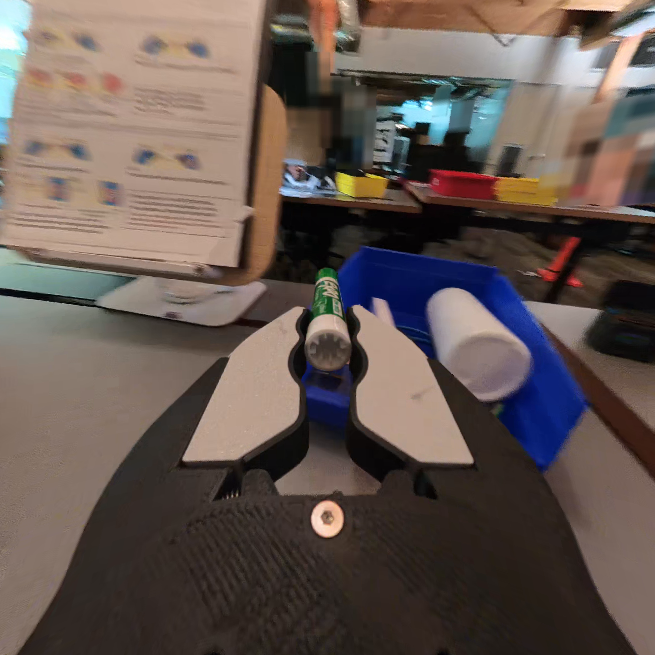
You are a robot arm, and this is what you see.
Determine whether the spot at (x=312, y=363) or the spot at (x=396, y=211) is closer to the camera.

the spot at (x=312, y=363)

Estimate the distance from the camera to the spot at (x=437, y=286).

approximately 43.6 centimetres

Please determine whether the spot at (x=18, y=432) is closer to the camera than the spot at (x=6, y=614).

no

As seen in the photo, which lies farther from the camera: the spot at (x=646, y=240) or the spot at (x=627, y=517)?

the spot at (x=646, y=240)

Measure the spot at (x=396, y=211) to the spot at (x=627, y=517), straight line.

approximately 144.8 centimetres

